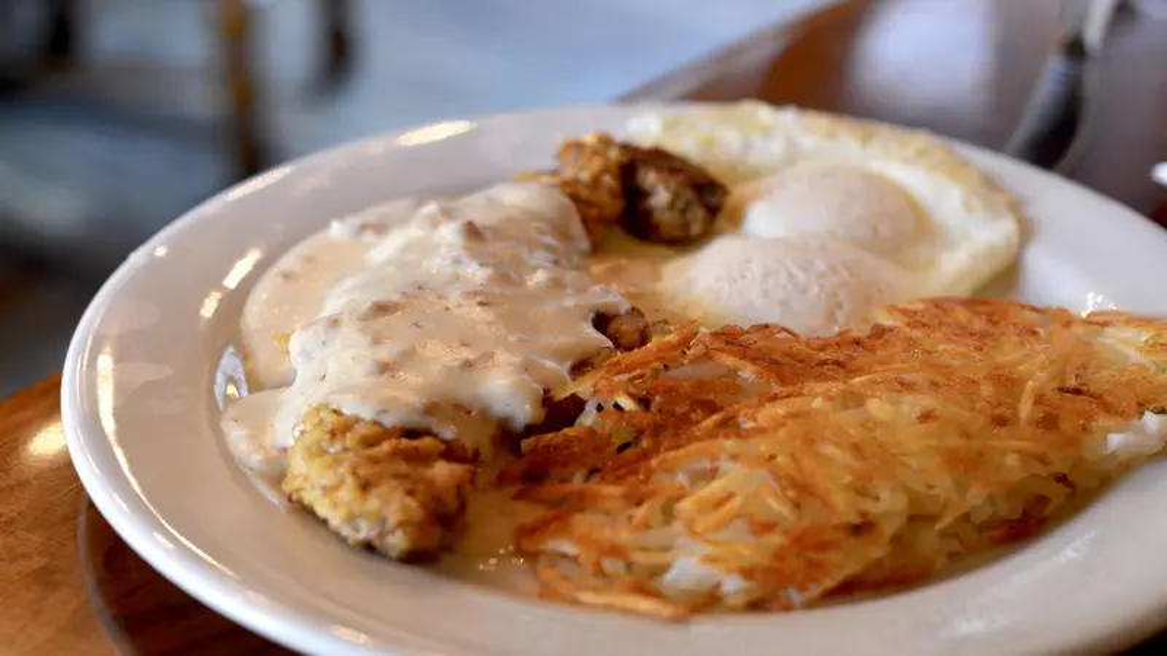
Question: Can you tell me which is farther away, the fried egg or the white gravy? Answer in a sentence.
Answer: The fried egg is further away.

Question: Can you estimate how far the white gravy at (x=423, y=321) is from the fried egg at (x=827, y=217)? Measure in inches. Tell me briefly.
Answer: roughly 5.6 inches

